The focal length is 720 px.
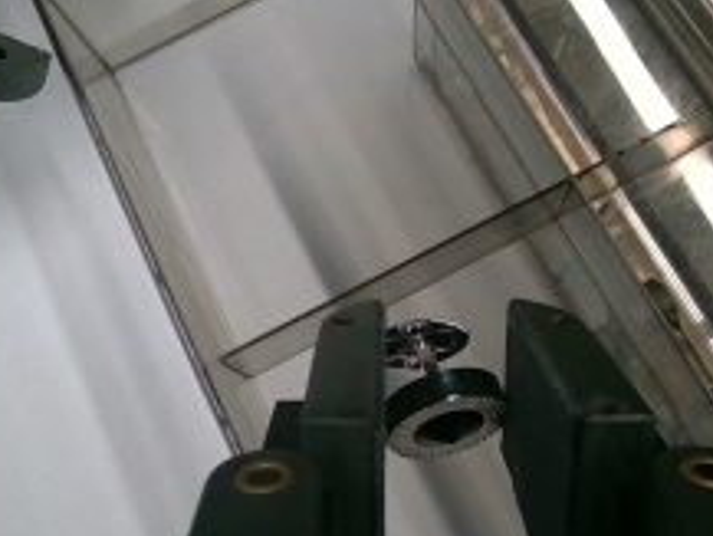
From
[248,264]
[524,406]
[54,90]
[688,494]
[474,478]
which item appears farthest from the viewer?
[54,90]

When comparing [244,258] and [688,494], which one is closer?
[688,494]

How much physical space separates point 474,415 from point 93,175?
0.158m

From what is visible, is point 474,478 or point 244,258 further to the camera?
point 244,258

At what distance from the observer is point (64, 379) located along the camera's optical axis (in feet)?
0.661

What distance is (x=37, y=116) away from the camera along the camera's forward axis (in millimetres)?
229

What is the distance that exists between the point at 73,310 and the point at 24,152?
5.5 centimetres

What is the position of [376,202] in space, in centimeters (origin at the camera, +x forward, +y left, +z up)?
(21.2, -0.6, 1.9)

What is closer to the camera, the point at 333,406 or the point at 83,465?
the point at 333,406

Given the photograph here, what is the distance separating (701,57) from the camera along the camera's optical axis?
10.2cm

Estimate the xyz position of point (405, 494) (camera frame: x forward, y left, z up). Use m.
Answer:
(0.185, -0.013, -0.060)

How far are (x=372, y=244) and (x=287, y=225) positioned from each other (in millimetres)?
26

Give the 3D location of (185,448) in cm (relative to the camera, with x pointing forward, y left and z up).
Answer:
(19.3, 4.6, -4.9)

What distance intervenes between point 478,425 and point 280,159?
13.2 centimetres

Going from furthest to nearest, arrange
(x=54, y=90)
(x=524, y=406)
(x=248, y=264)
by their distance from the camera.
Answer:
(x=54, y=90) > (x=248, y=264) > (x=524, y=406)

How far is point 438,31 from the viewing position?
0.196 metres

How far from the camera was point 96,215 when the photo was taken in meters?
0.217

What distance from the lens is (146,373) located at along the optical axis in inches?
7.90

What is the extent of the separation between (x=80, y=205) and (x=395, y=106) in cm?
9.9

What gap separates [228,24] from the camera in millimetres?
236

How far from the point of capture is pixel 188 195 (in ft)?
0.712

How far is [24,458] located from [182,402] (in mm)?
45

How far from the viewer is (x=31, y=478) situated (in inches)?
7.61
